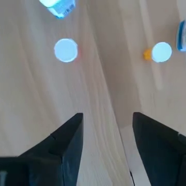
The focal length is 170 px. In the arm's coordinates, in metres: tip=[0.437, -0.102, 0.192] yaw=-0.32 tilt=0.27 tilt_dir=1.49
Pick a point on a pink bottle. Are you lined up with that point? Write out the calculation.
Pink bottle: at (65, 50)
Going straight down, the gripper lands at: (103, 94)
Error right in the image: about -0.045 m
Error up in the image: about 0.058 m
Image right, in the arm's axes = (cos(yaw), sin(yaw)) = (cos(-0.32), sin(-0.32)) = (0.949, -0.315)
Image up, in the arm's axes = (-sin(yaw), cos(yaw)) = (0.315, 0.949)
Move = error right * image right + error up * image up = -0.045 * (0.949, -0.315) + 0.058 * (0.315, 0.949) = (-0.024, 0.069) m
Goal = tip + move = (0.437, -0.102) + (-0.024, 0.069) = (0.413, -0.033) m
Distance to move = sqrt((-0.024)^2 + 0.069^2) = 0.073 m
Lined up (within 0.02 m)? 0.073 >= 0.02, so no
